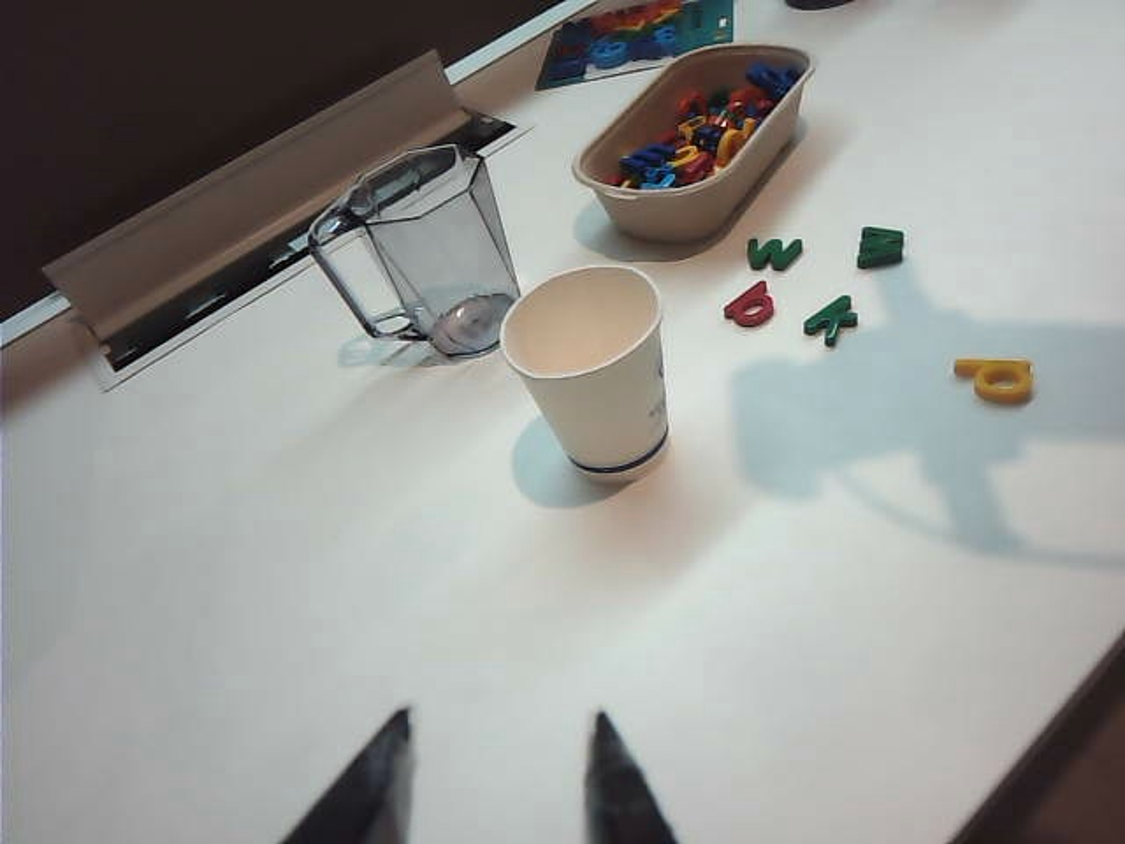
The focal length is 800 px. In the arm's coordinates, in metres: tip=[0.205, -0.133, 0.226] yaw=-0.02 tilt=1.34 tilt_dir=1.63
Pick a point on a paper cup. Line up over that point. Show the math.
Paper cup: pixel (580, 338)
Going straight down, the gripper lands: below the image
Gap right in the image ≈ -0.036 m
Gap up in the image ≈ 0.271 m
Image right, in the arm's axes = (cos(yaw), sin(yaw)) = (cos(-0.02), sin(-0.02)) = (1.000, -0.020)
Image up, in the arm's axes = (-sin(yaw), cos(yaw)) = (0.020, 1.000)
Move = gap right × image right + gap up × image up = -0.036 × (1.000, -0.020) + 0.271 × (0.020, 1.000) = (-0.031, 0.272) m
Goal = tip + move = (0.205, -0.133) + (-0.031, 0.272) = (0.174, 0.139) m
Distance to move = √((-0.031)² + 0.272²) = 0.274 m
Lined up to begin with (within 0.02 m)? 0.274 ≥ 0.02, so no
